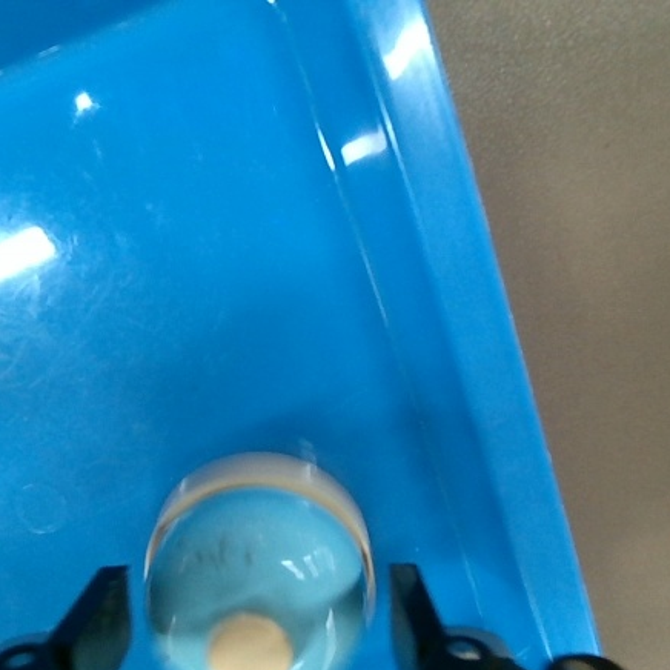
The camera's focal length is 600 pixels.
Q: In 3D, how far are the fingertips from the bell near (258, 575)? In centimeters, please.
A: It's 2.8 cm.
